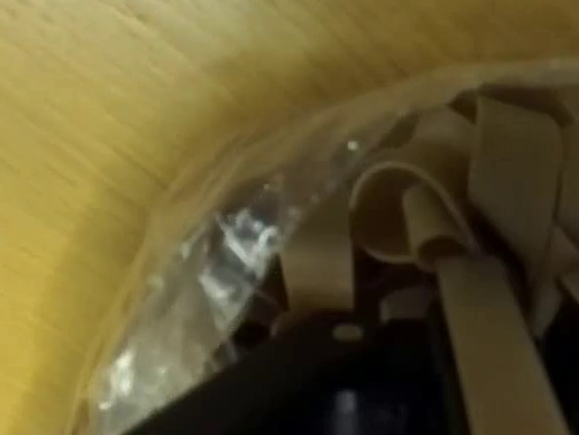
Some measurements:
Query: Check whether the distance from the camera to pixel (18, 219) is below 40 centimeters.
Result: yes
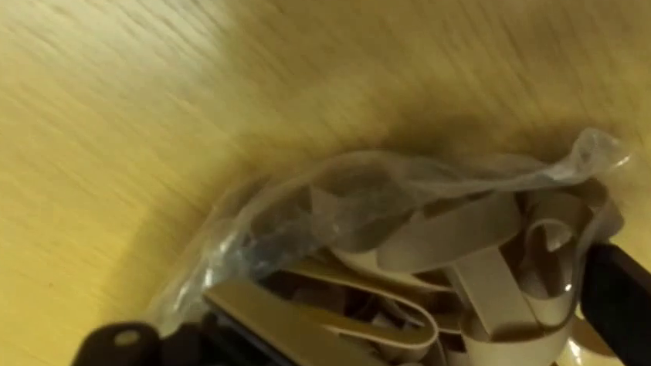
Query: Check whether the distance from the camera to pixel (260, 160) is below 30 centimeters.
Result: yes
